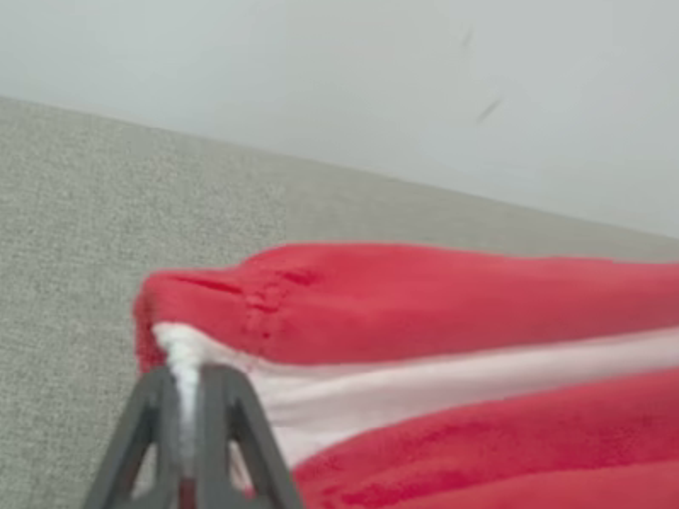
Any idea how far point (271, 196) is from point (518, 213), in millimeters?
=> 164mm
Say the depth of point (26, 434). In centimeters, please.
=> 17.9cm
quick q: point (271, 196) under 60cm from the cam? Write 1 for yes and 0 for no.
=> 1
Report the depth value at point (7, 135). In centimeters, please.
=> 31.0cm
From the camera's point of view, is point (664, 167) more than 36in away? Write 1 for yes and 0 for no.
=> 0
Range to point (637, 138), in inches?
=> 24.1in
